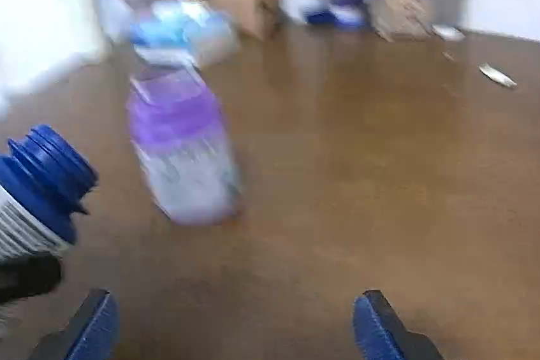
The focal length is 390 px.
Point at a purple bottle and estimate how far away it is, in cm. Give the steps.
Pixel: (176, 129)
Edges: (139, 158), (226, 133)
Size in pixels = sqrt((226 - 139)**2 + (158 - 133)**2) = 91 px
True size ~ 6.1 cm
Distance = focal length * true size / size in pixels = 390 * 6.1 / 91 = 26.1 cm
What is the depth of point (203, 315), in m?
0.218
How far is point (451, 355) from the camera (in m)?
0.165
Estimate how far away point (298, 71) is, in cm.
47.7
